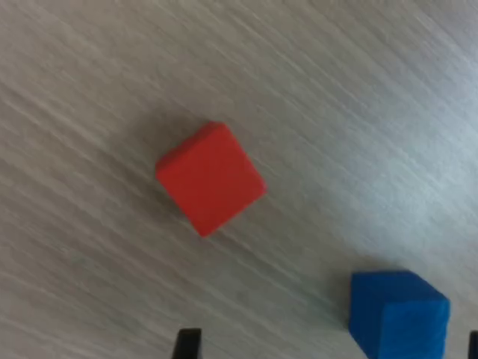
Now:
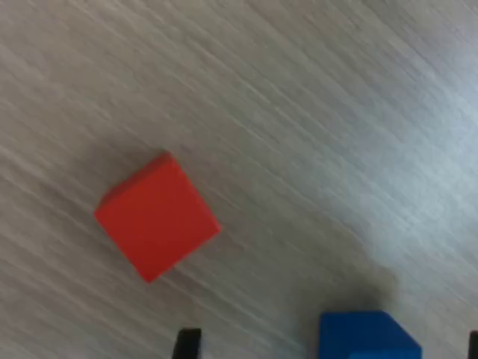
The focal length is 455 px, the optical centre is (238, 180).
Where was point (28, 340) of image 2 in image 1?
[85, 297]
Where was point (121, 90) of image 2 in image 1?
[170, 64]
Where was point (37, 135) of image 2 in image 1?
[95, 106]
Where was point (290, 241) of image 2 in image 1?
[323, 205]
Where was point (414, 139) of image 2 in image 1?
[438, 107]
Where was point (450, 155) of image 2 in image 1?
[471, 122]
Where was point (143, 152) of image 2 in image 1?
[190, 121]
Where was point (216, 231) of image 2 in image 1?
[263, 188]
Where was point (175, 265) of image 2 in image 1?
[219, 227]
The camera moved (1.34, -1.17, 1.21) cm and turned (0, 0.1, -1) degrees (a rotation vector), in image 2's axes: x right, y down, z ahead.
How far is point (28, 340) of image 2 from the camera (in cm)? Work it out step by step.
Match in image 1: (85, 297)
Lens distortion: small
Corrected for the turn = (85, 297) rotated by (0, -0.1, 1) degrees = (82, 294)
Disparity in x = 82 - 28 = 54 px
Pixels from centre = 82 - 238 = -156 px
Depth = (focal length · move right - pixels from centre · move ahead) / disparity = (455 · 1.34 - (-156) · 1.21) / 54 = (609.7 - (-188.76)) / 54 = 798.46 / 54 = 14.8 cm
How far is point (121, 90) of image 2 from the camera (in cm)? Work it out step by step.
Match in image 1: (170, 64)
Lens distortion: small
Corrected for the turn = (170, 64) rotated by (0, -0.1, 1) degrees = (171, 63)
Disparity in x = 171 - 121 = 50 px
Pixels from centre = 171 - 238 = -67 px
Depth = (focal length · move right - pixels from centre · move ahead) / disparity = (455 · 1.34 - (-67) · 1.21) / 50 = (609.7 - (-81.07)) / 50 = 690.77 / 50 = 13.8 cm
